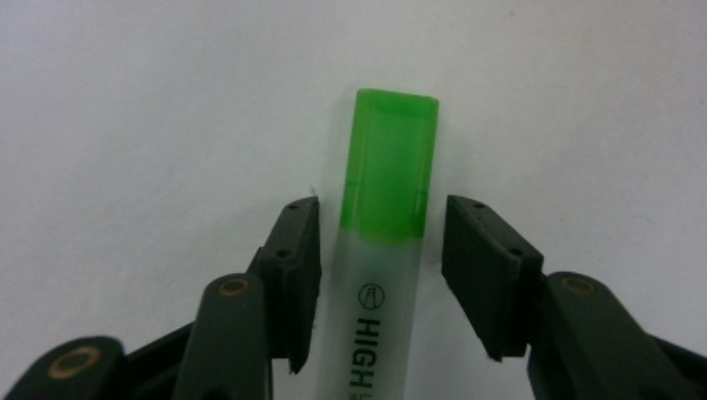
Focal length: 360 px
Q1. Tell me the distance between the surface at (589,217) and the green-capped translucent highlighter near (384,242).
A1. Looks like 7.2cm.

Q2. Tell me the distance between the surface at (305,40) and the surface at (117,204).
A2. Looks like 7.7cm.

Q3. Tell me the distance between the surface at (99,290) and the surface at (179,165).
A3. Looks like 4.6cm.

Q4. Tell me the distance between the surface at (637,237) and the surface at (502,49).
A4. Looks like 7.4cm.

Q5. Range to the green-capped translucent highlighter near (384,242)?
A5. Estimated at 8.9cm.

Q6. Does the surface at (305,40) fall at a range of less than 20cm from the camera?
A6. Yes.

